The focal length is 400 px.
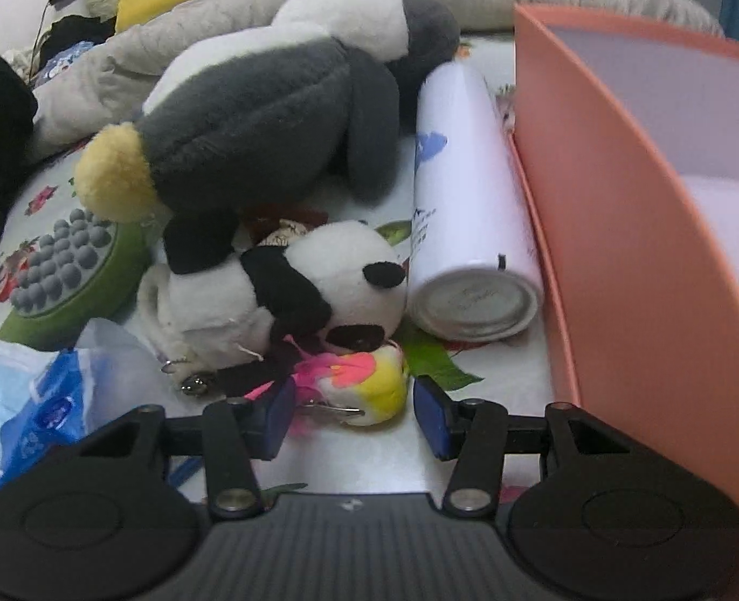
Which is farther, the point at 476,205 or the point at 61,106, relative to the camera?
the point at 61,106

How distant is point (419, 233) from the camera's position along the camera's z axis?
0.171m

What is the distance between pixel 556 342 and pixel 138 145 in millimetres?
199

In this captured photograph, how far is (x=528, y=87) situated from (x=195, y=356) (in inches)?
8.26

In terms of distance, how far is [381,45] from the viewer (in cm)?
22.7

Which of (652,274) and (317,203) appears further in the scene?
(317,203)

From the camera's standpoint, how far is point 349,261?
0.513ft

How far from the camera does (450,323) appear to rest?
17.3 cm

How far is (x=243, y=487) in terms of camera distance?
65mm

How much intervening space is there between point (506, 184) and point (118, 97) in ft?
1.606

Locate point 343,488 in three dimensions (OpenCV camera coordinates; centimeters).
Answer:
(-1.0, 7.9, 15.5)

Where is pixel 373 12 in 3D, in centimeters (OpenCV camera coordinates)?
(0.5, -19.4, 22.1)

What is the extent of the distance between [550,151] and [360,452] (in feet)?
0.501

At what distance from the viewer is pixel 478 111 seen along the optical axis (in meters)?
0.211

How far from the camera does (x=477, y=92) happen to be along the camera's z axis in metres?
0.228

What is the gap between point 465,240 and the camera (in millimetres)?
154

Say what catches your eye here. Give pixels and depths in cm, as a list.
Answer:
- panda toy [305,288]: 15.5 cm
- white can [467,213]: 16.2 cm
- penguin toy [262,116]: 16.7 cm
- box wall [634,234]: 8.6 cm

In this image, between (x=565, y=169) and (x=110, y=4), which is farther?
(x=110, y=4)
